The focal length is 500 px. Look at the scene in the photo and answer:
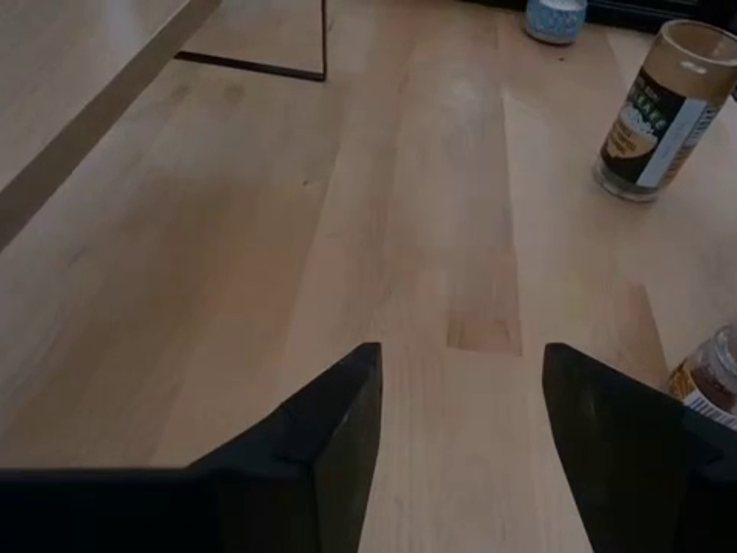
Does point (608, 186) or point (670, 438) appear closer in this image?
point (670, 438)

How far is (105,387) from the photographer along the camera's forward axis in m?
0.25

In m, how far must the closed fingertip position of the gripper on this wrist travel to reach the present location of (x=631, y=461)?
0.04

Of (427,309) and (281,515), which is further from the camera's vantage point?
(427,309)

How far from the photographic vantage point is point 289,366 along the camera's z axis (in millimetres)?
263

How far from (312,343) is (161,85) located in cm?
27.4

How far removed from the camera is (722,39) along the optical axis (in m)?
0.30

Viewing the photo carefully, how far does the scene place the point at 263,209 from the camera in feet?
1.10

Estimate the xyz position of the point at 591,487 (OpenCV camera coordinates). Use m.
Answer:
(0.037, 0.035, 0.079)

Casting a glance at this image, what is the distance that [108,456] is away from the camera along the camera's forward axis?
232 mm

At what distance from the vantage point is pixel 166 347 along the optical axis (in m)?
0.27

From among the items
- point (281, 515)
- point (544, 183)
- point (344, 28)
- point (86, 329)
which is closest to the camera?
point (281, 515)

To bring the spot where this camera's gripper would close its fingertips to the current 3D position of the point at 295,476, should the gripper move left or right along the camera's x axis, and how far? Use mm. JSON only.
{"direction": "left", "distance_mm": 30}

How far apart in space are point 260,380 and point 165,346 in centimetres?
5.4

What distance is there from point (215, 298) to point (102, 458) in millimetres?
95

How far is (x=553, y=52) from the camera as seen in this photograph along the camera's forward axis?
0.50 m

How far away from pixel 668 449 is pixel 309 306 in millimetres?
240

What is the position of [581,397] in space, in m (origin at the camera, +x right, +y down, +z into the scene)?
(0.037, 0.021, 0.082)

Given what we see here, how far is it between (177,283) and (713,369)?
0.28 meters

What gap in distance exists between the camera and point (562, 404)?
0.09 m

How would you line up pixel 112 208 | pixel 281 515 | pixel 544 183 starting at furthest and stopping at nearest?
pixel 544 183 > pixel 112 208 > pixel 281 515

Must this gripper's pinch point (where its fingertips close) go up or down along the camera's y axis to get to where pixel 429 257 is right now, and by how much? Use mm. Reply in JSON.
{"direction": "up", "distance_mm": 32}

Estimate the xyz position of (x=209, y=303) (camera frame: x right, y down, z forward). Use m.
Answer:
(-0.087, 0.015, 0.285)

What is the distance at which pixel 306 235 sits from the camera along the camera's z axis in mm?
321

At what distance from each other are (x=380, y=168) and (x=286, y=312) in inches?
5.55

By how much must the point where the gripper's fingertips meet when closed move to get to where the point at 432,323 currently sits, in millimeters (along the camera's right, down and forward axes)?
(16, 7, 176)

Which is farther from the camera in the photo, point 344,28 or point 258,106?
point 344,28
